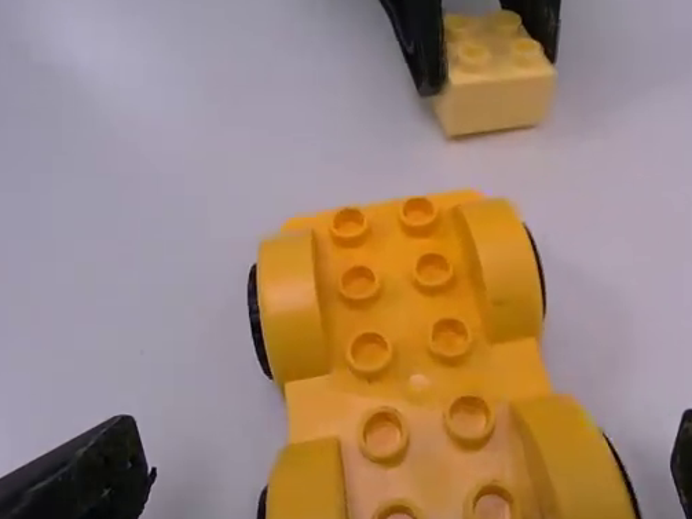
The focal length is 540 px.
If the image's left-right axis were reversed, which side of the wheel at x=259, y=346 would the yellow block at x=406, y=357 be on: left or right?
left
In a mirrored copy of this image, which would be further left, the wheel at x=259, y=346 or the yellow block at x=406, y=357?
the yellow block
